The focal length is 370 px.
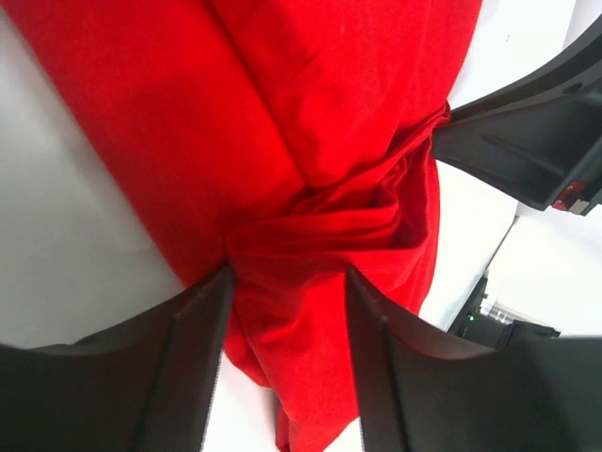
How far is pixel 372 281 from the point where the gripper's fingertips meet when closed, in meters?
0.048

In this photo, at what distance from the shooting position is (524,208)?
75.5 centimetres

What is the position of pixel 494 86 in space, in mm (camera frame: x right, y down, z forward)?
(187, -139, 355)

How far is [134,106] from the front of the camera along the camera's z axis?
102 millimetres

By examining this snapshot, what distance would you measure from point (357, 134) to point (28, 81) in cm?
11.2

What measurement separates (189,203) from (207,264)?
0.025 m

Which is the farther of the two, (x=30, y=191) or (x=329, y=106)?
(x=329, y=106)

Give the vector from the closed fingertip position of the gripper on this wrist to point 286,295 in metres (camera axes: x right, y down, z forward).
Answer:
(0.000, 0.010, 0.003)

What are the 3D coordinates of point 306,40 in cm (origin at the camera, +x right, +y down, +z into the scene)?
(0.2, -5.9, 11.6)

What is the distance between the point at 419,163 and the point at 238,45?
0.416 feet

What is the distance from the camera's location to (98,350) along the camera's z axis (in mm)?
63

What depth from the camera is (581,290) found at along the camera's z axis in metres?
0.771

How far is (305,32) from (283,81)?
0.060ft

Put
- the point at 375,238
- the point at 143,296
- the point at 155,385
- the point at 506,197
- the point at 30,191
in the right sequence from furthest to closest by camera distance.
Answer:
the point at 506,197 > the point at 375,238 > the point at 143,296 > the point at 30,191 > the point at 155,385

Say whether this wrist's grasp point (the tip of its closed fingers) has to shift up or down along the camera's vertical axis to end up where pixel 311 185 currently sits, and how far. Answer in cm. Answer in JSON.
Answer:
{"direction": "up", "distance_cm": 3.6}

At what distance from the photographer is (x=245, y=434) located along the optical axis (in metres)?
0.210

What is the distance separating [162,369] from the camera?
74mm

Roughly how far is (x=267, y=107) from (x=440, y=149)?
0.130m

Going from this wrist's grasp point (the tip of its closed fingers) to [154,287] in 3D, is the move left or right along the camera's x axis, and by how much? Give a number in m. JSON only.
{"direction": "left", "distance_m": 0.046}

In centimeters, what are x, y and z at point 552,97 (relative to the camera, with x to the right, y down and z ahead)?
(12.9, -6.8, 18.7)

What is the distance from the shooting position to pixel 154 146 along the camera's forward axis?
0.110 m

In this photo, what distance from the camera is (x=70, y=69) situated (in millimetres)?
88

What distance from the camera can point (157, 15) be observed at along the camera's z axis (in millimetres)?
99

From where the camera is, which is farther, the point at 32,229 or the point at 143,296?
the point at 143,296

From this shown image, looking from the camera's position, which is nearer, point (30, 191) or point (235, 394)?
point (30, 191)

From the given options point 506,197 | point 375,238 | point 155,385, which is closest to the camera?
point 155,385

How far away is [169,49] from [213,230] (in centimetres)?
6.0
